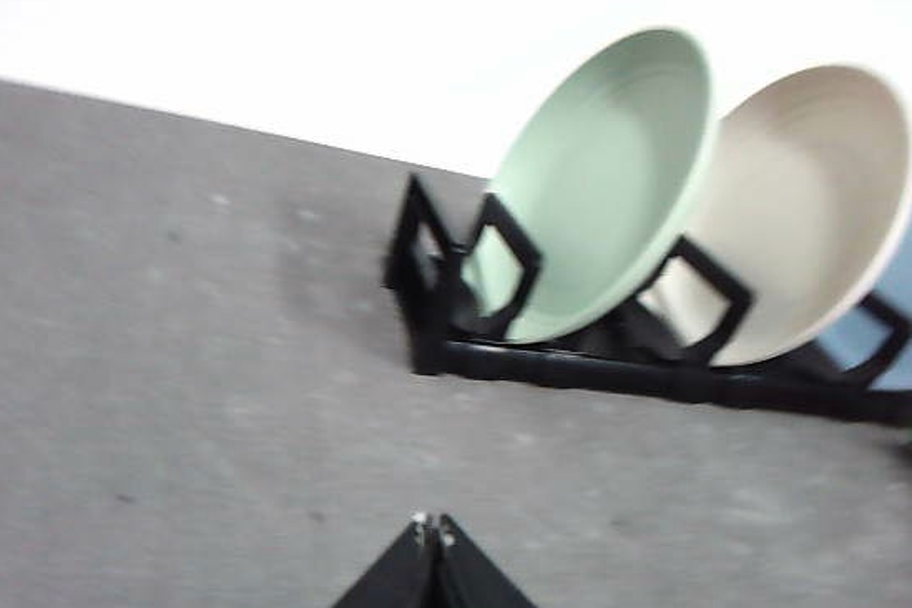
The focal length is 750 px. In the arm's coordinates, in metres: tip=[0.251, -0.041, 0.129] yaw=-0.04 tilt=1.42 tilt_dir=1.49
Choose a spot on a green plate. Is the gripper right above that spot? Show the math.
Green plate: pixel (598, 178)
Going straight down, the gripper lands: below the picture
Offset right in the picture ≈ 0.108 m
Offset up in the picture ≈ 0.376 m
Picture right, in the arm's axes = (cos(yaw), sin(yaw)) = (cos(-0.04), sin(-0.04)) = (0.999, -0.040)
Picture up, in the arm's axes = (-sin(yaw), cos(yaw)) = (0.040, 0.999)
Move = offset right * picture right + offset up * picture up = 0.108 * (0.999, -0.040) + 0.376 * (0.040, 0.999) = (0.123, 0.371) m
Target = tip + move = (0.251, -0.041) + (0.123, 0.371) = (0.374, 0.330) m
Distance to move = sqrt(0.123^2 + 0.371^2) = 0.391 m
Lined up (within 0.02 m)? 0.391 >= 0.02, so no
